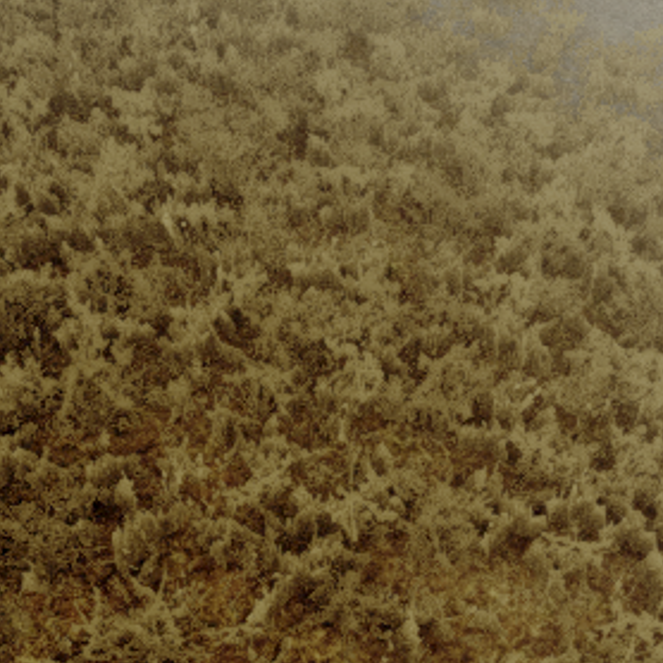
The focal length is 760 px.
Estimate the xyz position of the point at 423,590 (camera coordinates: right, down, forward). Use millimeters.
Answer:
(629, 1672, 5009)

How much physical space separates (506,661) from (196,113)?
18.4ft

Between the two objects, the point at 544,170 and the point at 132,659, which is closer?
the point at 132,659

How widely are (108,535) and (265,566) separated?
1.01 m

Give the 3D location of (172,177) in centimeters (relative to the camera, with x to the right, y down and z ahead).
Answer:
(-129, -134, 694)

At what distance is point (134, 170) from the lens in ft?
22.6

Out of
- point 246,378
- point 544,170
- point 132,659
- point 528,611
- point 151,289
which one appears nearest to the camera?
point 132,659

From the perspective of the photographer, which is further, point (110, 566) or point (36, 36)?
point (36, 36)

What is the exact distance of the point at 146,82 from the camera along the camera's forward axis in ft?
26.2

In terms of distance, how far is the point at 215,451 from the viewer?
18.7ft

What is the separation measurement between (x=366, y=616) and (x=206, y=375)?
207cm

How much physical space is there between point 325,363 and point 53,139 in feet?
11.5

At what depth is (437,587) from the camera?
5106 mm

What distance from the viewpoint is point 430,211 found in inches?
292

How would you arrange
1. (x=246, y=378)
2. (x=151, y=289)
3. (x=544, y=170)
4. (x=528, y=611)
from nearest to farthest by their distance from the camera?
(x=528, y=611), (x=246, y=378), (x=151, y=289), (x=544, y=170)

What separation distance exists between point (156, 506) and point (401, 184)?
356 cm

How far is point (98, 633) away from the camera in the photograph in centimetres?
493

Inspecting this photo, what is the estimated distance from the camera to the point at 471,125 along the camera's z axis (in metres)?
7.65

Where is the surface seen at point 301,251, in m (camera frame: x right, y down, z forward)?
(-0.19, -0.67, 6.43)

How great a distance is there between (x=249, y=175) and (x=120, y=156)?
1.07 metres

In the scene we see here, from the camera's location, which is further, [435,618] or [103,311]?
[103,311]

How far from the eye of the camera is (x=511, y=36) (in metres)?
9.29

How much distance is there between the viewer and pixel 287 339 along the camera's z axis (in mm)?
5840
